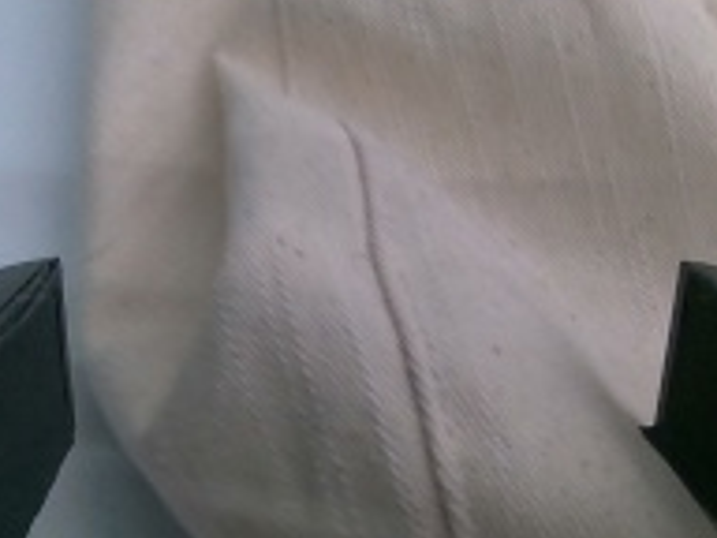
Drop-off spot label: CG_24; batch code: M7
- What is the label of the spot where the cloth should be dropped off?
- The drop-off spot label is CG_24.
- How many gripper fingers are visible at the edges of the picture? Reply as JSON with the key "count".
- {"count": 2}
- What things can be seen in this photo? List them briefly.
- beige fabric, two dark gripper fingers, pale bluish surface
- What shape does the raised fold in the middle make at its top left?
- a pointed corner
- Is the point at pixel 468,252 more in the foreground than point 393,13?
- Yep.
